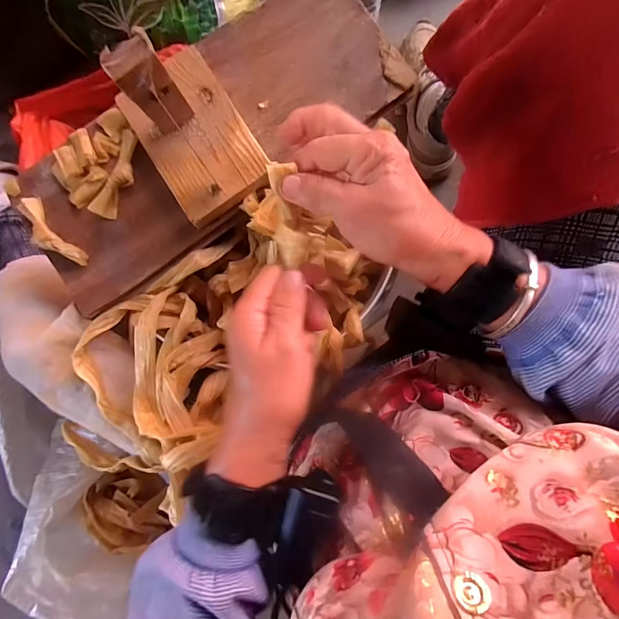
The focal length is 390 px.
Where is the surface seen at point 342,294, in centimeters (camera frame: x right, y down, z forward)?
(3.5, -1.6, 41.8)

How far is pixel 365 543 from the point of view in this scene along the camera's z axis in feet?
0.783

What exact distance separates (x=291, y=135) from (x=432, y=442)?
0.231m

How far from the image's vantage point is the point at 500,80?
28.8 centimetres

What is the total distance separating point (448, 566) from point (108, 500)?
63.1 centimetres

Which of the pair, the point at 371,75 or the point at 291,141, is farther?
the point at 371,75

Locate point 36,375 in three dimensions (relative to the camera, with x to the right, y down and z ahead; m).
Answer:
(-0.279, 0.067, 0.399)

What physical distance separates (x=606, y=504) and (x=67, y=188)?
47.0 cm

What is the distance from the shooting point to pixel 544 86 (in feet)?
0.882

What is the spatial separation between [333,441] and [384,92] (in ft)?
1.053

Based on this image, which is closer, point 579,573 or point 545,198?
point 579,573

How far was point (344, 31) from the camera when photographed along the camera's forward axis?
1.216 ft

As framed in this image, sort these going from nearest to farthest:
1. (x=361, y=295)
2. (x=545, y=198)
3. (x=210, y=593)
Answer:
(x=210, y=593) → (x=545, y=198) → (x=361, y=295)

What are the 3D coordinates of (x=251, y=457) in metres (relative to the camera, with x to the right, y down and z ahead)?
(-0.036, 0.092, 0.243)

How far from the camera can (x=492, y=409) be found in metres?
0.274

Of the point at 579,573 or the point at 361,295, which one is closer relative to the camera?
the point at 579,573

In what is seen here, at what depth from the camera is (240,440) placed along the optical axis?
24.1 centimetres

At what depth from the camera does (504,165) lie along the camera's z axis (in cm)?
30.8

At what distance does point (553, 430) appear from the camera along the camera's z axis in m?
0.210

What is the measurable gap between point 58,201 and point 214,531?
0.342 metres

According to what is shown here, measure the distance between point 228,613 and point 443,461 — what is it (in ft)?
0.527

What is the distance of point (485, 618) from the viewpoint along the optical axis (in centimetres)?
15.7

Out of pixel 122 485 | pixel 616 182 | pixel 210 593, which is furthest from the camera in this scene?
pixel 122 485
